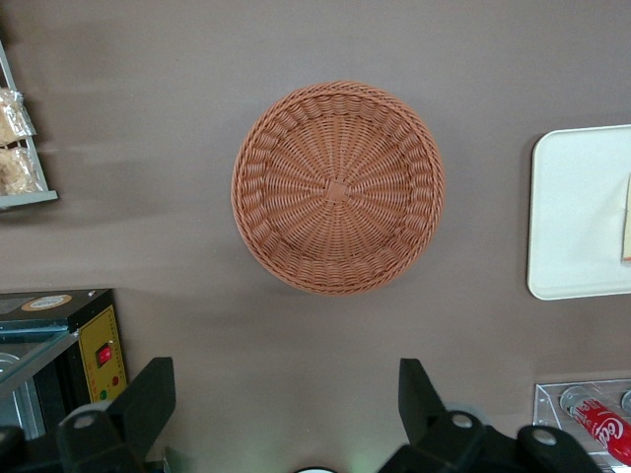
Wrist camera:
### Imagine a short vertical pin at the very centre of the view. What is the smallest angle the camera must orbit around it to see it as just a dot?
12 degrees

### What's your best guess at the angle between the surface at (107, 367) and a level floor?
90 degrees

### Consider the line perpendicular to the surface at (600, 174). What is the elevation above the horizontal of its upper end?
90 degrees

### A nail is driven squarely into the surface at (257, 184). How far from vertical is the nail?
54 degrees

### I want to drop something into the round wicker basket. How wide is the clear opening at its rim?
27.5cm

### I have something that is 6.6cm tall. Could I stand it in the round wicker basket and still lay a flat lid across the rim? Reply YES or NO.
NO

